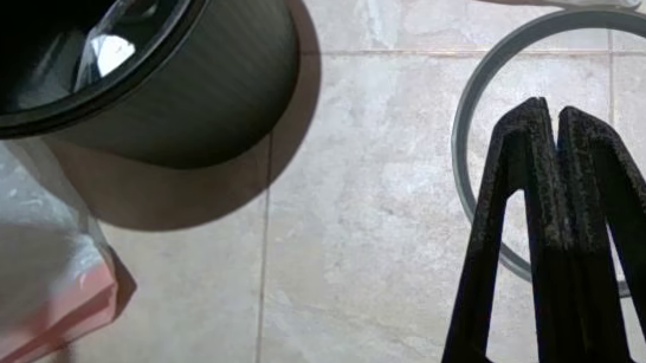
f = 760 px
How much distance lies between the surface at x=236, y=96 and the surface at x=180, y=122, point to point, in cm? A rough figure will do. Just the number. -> 6
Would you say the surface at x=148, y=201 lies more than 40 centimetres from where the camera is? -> yep
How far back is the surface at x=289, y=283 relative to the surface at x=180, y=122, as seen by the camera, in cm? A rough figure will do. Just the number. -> 13
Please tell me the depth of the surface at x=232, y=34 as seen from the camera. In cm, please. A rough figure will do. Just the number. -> 52
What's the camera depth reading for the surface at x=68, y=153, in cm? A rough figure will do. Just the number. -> 75
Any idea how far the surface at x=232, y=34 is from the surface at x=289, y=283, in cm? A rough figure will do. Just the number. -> 25
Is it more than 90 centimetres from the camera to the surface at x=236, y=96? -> nope
